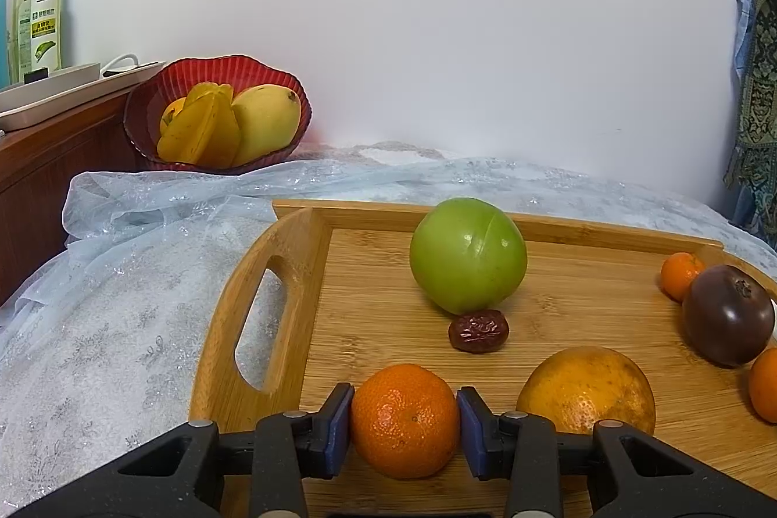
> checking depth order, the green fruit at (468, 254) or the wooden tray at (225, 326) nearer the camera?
Looking at the green fruit at (468, 254) and the wooden tray at (225, 326), what sits nearer the lens is the wooden tray.
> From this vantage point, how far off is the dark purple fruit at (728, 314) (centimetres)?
The estimated depth of the dark purple fruit at (728, 314) from the camera is 19.8 centimetres.
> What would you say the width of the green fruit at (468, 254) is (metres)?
The true width of the green fruit at (468, 254) is 0.058 metres.
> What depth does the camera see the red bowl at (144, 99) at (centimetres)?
Measured from the camera, the red bowl at (144, 99) is 40.1 centimetres away.
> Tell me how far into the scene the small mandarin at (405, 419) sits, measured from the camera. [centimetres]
The z-distance from the camera to the small mandarin at (405, 419) is 14.0 centimetres.
